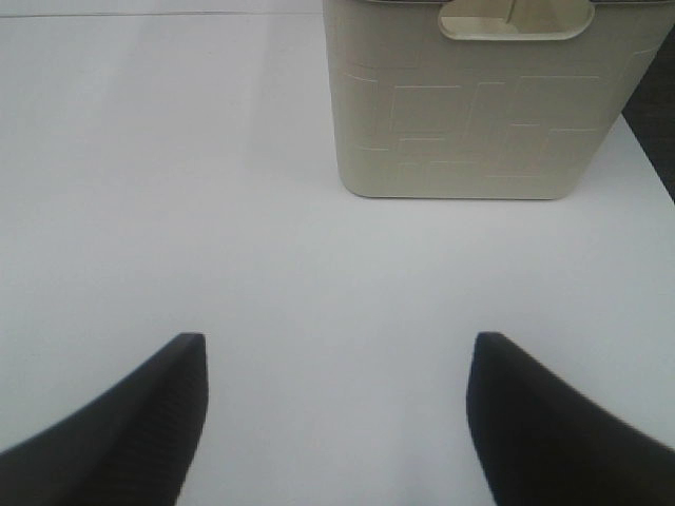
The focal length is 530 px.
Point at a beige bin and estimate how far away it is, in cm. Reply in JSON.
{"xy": [486, 104], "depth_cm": 37.5}
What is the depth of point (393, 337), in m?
0.395
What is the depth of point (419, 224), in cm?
46.1
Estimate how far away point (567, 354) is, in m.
0.383
